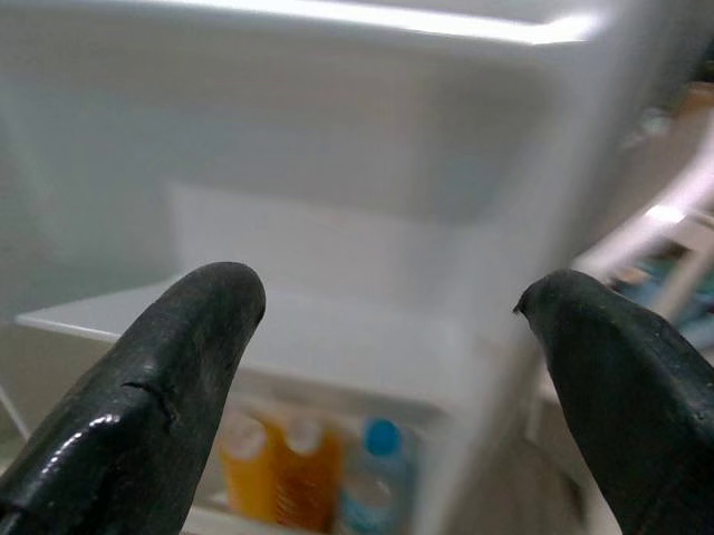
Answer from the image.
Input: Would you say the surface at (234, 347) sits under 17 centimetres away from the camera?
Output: Yes.
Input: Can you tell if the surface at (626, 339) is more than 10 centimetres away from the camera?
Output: No.
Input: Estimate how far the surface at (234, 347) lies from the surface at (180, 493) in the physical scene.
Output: ~2.9 centimetres.
